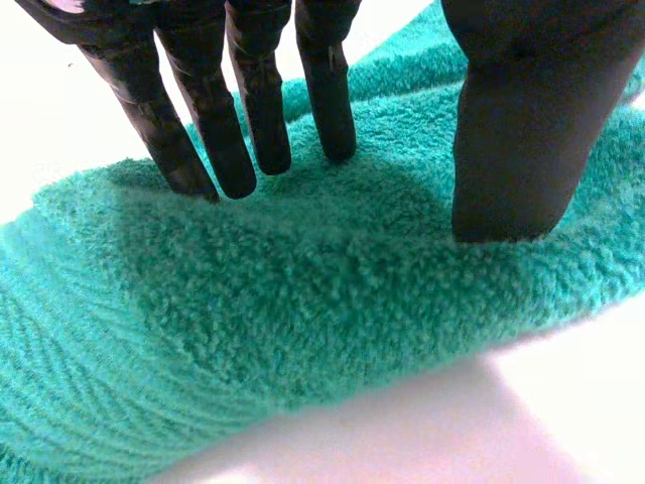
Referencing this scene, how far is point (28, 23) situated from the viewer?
47.6cm

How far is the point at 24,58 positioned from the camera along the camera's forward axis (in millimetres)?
486

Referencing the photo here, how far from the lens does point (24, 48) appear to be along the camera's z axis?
18.98 inches

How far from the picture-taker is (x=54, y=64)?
50.0 centimetres

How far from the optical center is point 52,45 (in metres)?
0.494

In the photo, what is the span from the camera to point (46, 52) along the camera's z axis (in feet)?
1.619

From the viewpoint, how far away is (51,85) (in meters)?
0.507
